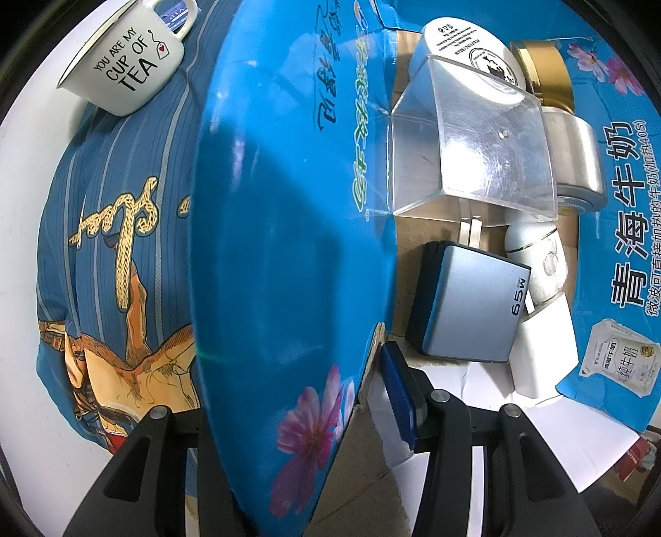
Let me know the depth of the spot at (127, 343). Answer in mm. ~341 mm
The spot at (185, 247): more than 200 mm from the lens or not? yep
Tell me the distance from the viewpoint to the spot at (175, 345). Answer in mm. ~345 mm
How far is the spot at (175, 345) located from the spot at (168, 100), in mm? ~443 mm
